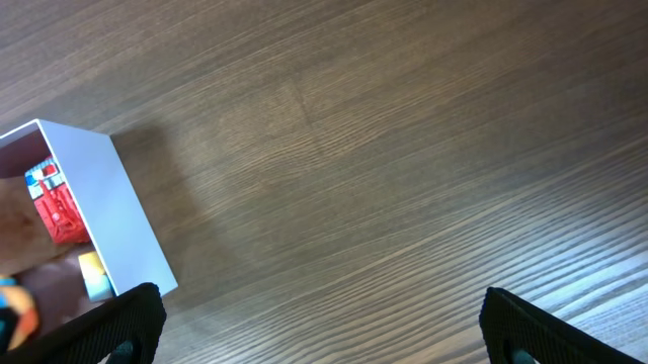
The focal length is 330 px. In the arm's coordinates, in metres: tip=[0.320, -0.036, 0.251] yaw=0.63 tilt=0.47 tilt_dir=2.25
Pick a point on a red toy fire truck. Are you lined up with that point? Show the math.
Red toy fire truck: pixel (44, 177)
Where the gripper would land: (328, 222)
Error right in the image ≈ -0.262 m
Error up in the image ≈ 0.043 m
Image right, in the arm's axes = (cos(yaw), sin(yaw)) = (cos(0.63), sin(0.63)) = (0.808, 0.589)
Image up, in the arm's axes = (-sin(yaw), cos(yaw)) = (-0.589, 0.808)
Move = error right * image right + error up * image up = -0.262 * (0.808, 0.589) + 0.043 * (-0.589, 0.808) = (-0.237, -0.120) m
New position = tip + move = (0.320, -0.036) + (-0.237, -0.120) = (0.083, -0.156) m
Length of the move = sqrt((-0.237)^2 + (-0.120)^2) = 0.266 m
Lined up (within 0.02 m)? 0.266 >= 0.02, so no
